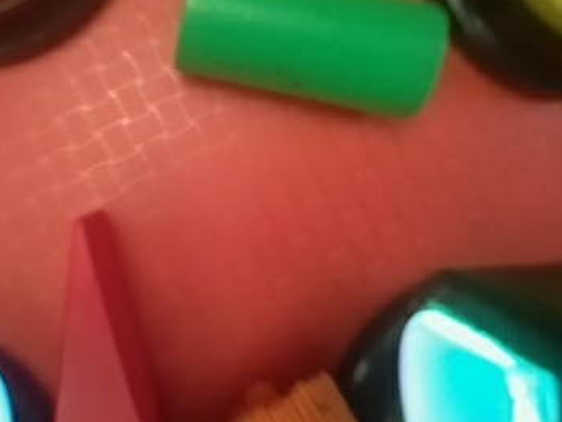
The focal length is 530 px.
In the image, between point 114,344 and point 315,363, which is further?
point 315,363

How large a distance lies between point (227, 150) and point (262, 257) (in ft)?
0.10

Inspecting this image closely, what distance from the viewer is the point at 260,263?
5.81 inches

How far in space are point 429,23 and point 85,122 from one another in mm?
91

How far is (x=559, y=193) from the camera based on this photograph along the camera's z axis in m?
0.16

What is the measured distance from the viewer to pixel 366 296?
0.502ft

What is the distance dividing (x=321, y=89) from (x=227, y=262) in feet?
0.17

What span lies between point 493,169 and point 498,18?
0.04m

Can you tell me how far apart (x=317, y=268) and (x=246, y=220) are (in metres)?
0.02

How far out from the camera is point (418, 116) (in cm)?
15.3

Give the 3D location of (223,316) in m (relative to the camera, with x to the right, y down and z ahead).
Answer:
(-0.015, 0.029, 0.147)

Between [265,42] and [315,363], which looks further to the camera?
[315,363]

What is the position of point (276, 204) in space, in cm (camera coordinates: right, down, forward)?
(-0.1, -0.2, 14.7)

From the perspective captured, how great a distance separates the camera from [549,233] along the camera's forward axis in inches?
6.39

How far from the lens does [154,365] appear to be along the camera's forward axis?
14.4cm

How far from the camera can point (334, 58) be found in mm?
122

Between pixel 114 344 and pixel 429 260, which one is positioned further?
pixel 429 260

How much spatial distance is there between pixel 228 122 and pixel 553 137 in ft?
0.31

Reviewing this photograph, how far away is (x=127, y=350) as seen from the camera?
123 mm

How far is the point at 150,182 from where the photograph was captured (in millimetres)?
142

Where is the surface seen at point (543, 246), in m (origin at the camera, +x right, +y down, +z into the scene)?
(0.077, 0.010, 0.162)
